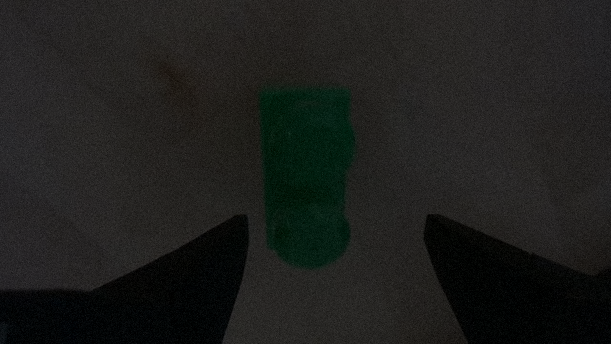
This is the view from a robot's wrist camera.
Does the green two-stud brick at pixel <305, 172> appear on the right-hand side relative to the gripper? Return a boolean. false
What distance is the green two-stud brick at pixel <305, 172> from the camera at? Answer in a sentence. The estimated depth of the green two-stud brick at pixel <305, 172> from the camera is 9.4 cm.
